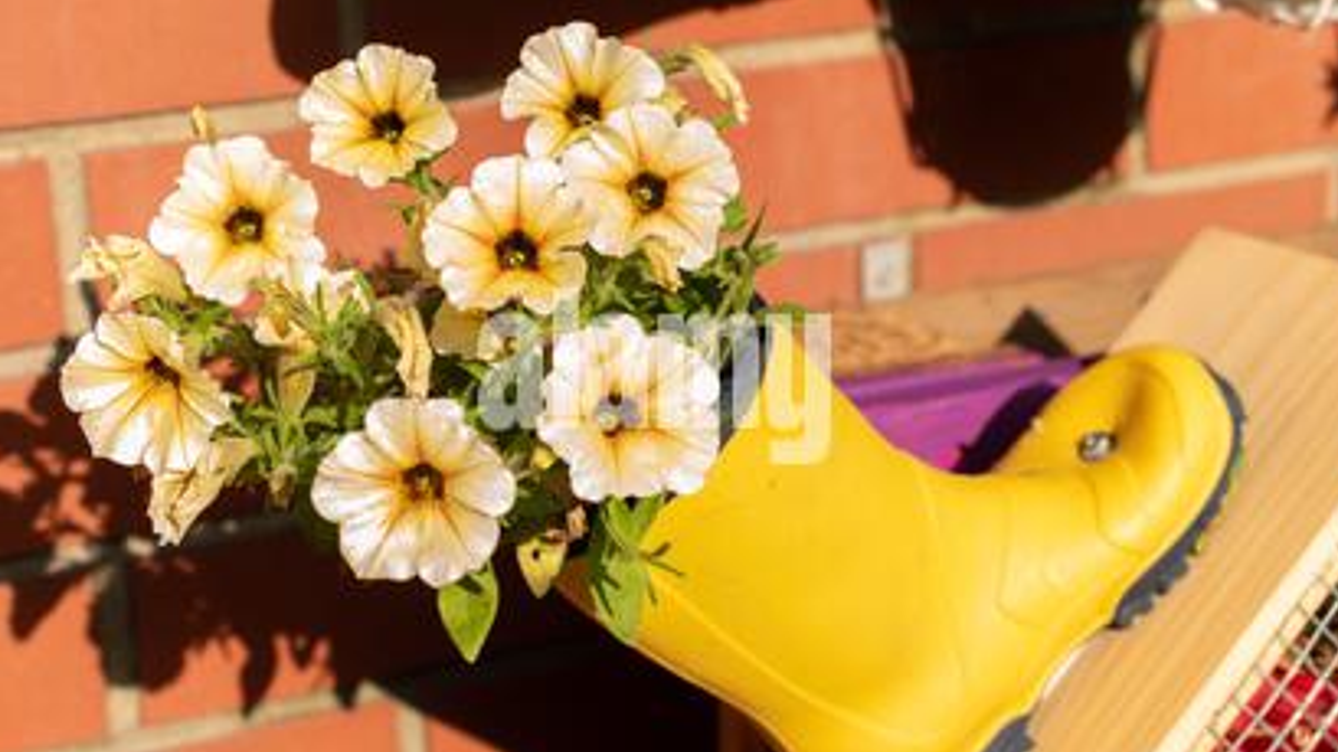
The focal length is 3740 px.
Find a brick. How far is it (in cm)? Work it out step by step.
Pixel: (296, 629)
Opposite edges: (135, 632), (587, 622)
Size in the image = √((587 − 135)² + (632 − 622)²) = 452 px
True size ≈ 17.6 cm
Depth = focal length × true size / size in the image = 3740 × 17.6 / 452 = 145.6 cm
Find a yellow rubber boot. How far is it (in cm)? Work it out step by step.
Pixel: (930, 580)
Opposite edges: (701, 684), (1238, 429)
Size in the image = √((1238 − 701)² + (684 − 429)²) = 594 px
True size ≈ 20.9 cm
Depth = focal length × true size / size in the image = 3740 × 20.9 / 594 = 131.6 cm
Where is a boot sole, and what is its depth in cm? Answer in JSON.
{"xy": [1015, 740], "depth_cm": 133.6}
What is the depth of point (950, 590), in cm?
131.7
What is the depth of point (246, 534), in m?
1.44
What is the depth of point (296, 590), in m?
1.46
